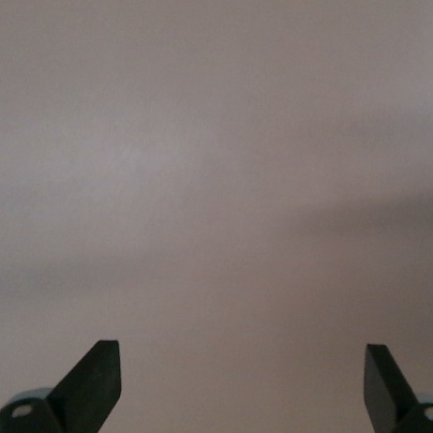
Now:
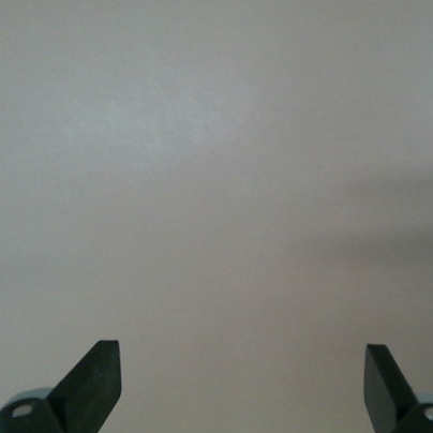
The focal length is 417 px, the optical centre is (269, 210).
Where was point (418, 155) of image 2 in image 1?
[361, 294]
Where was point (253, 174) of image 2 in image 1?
[153, 331]
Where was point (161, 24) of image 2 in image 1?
[11, 153]
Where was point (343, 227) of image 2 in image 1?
[275, 387]
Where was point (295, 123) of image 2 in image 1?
[199, 266]
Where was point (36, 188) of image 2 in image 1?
out of view
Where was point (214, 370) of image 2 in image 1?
out of view
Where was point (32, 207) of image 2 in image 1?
out of view
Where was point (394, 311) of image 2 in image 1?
out of view
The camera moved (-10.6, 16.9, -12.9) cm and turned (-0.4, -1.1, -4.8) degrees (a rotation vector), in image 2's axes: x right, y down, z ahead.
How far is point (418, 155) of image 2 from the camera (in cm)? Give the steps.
In image 1: (361, 294)
Lens distortion: small
Corrected for the turn = (361, 294) rotated by (0.4, 1.1, 4.8) degrees = (362, 299)
Shift in y = 299 - 155 = 144 px
Pixels from centre = 299 - 210 = 89 px
Depth = (focal length × move down - pixels from centre × move ahead) / shift = (417 × 16.9 - 89 × (-12.9)) / 144 = (7047.3 - (-1148.1)) / 144 = 8195.4 / 144 = 56.9 cm
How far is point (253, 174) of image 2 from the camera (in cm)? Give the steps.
In image 1: (153, 331)
Lens distortion: small
Corrected for the turn = (153, 331) rotated by (0.4, 1.1, 4.8) degrees = (152, 318)
Shift in y = 318 - 174 = 144 px
Pixels from centre = 318 - 210 = 108 px
Depth = (focal length × move down - pixels from centre × move ahead) / shift = (417 × 16.9 - 108 × (-12.9)) / 144 = (7047.3 - (-1393.2)) / 144 = 8440.5 / 144 = 58.6 cm
